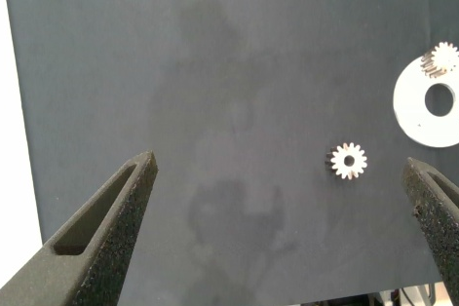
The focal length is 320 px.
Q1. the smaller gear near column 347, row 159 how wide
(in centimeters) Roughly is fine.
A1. Approximately 5 cm.

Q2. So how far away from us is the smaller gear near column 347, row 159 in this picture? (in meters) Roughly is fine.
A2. It's roughly 0.45 m from the lens.

